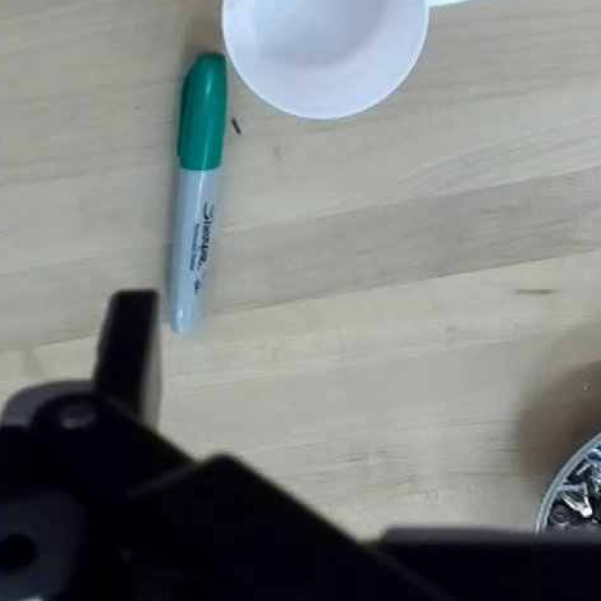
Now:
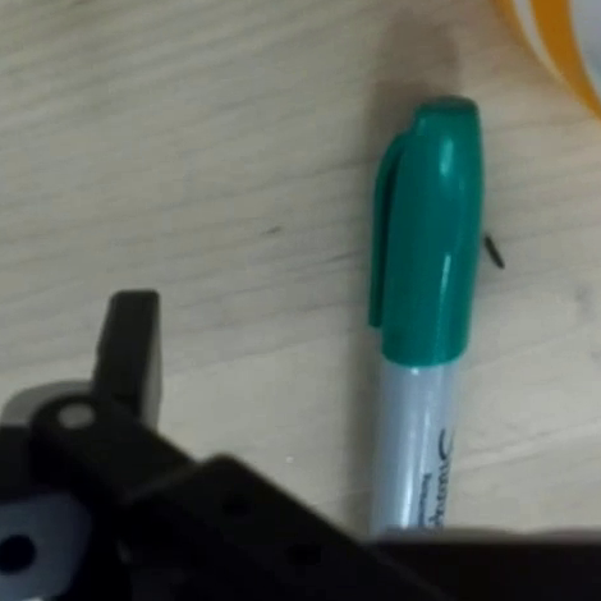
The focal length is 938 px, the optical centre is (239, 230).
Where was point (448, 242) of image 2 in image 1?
[208, 115]
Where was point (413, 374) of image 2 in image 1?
[192, 176]
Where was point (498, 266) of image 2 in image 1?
[237, 133]
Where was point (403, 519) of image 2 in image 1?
[188, 248]
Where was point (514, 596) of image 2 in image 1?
on the gripper
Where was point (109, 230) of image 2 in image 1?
[60, 101]
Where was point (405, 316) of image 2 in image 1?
[189, 147]
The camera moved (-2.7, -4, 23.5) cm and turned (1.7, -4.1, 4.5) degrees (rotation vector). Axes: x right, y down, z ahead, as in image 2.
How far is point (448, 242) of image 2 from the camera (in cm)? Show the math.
Same point in image 1: (208, 115)
Lens distortion: small
Without the rotation = (208, 115) rotated by (-1.7, 4.1, -4.5) degrees = (267, 143)
Shift in x = 267 - 448 = -181 px
Pixels from centre = 267 - 239 = 28 px
Depth = (focal length * move right - pixels from centre * move ahead) / shift = (938 * (-2.7) - 28 * 23.5) / (-181) = (-2532.6 - 658) / (-181) = -3190.6 / (-181) = 17.6 cm
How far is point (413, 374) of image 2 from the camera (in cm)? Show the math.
Same point in image 1: (192, 176)
Lens distortion: small
Without the rotation = (192, 176) rotated by (-1.7, 4.1, -4.5) degrees = (256, 205)
Shift in y = 205 - 374 = -169 px
Pixels from centre = 205 - 230 = -25 px
Depth = (focal length * move down - pixels from centre * move ahead) / shift = (938 * (-4) - (-25) * 23.5) / (-169) = (-3752 - (-587.5)) / (-169) = -3164.5 / (-169) = 18.7 cm
